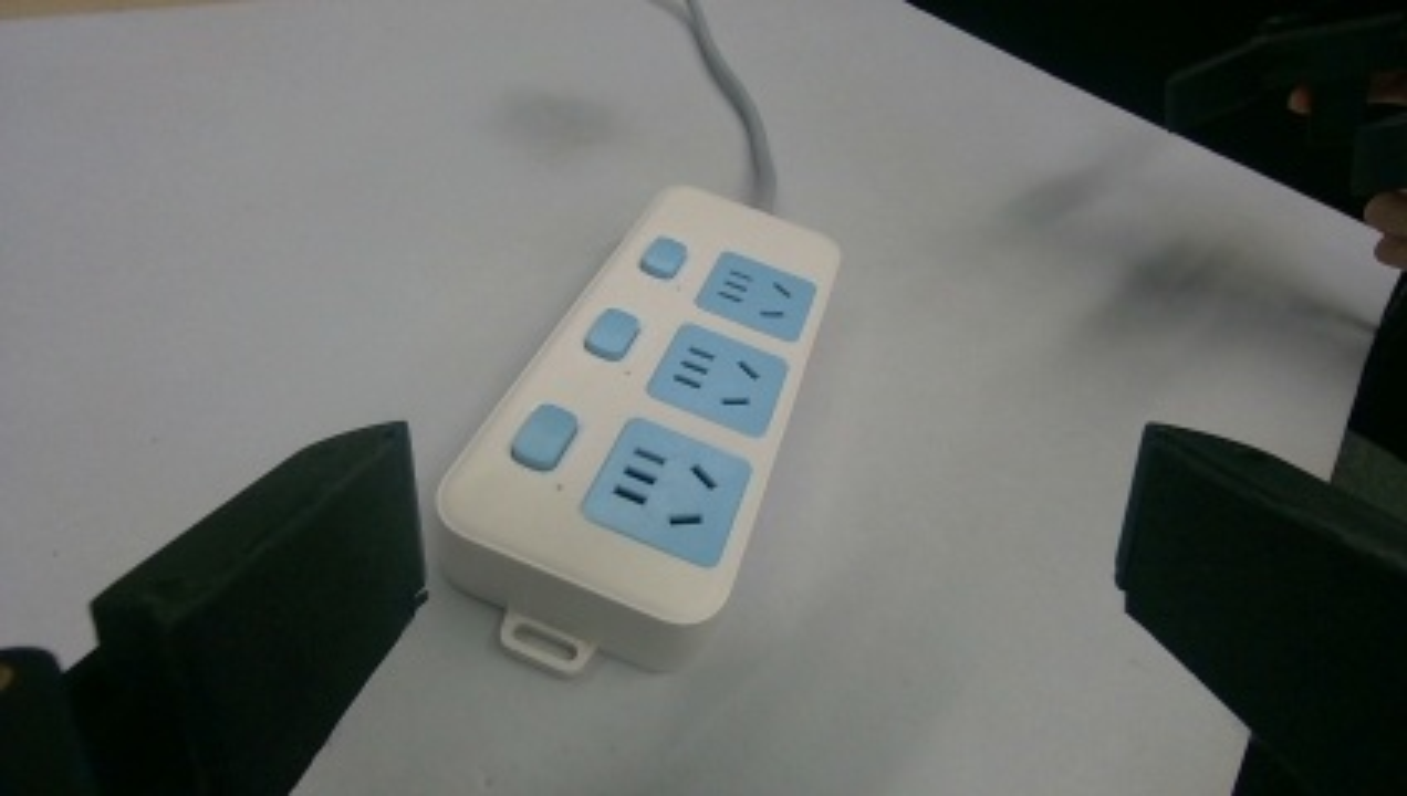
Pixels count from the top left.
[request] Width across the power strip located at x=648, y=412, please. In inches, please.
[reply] 3
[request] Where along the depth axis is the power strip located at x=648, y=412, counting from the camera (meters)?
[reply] 0.19
